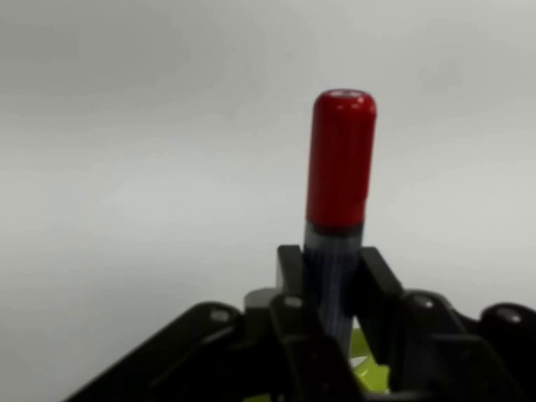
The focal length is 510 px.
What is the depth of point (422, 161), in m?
0.36
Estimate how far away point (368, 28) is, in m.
0.36
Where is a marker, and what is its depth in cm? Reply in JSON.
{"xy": [343, 106], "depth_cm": 13.7}
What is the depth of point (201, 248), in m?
0.30
